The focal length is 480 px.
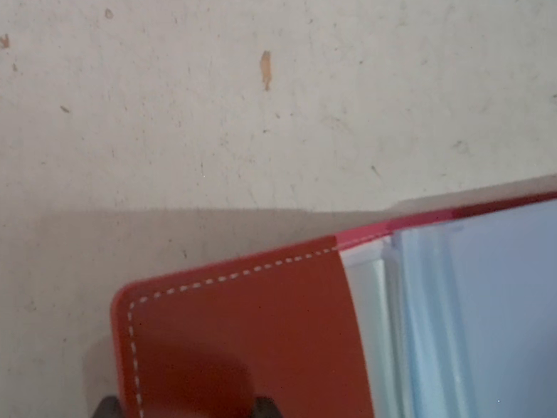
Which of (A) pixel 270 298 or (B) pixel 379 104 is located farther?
(B) pixel 379 104

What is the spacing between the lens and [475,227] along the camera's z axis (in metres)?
0.141

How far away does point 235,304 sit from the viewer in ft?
0.338

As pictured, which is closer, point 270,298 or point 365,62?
point 270,298

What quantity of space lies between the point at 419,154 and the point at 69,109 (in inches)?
3.74

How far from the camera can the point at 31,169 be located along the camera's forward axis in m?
0.103

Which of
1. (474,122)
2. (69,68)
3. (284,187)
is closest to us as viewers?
(69,68)

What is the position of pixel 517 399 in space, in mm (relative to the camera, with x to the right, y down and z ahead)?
(59, 45, 143)

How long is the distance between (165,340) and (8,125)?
5.8 centimetres

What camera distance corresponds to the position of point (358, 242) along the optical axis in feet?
0.428

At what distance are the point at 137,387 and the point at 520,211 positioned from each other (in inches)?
4.36

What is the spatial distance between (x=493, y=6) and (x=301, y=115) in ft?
0.229

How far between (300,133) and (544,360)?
85mm

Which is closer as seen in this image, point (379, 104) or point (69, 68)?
point (69, 68)

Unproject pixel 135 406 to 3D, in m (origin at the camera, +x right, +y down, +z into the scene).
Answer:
(-0.029, 0.036, 0.094)

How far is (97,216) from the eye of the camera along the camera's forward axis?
0.358ft

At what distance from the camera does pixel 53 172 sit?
4.13 inches

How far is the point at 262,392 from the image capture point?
10.5 cm

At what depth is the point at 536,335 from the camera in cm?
14.6

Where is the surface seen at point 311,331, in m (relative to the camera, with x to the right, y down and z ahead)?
(0.006, 0.025, 0.112)

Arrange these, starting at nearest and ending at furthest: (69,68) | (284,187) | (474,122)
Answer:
(69,68), (284,187), (474,122)

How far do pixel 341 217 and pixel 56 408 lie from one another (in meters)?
0.083

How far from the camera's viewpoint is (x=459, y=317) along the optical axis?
13.8cm
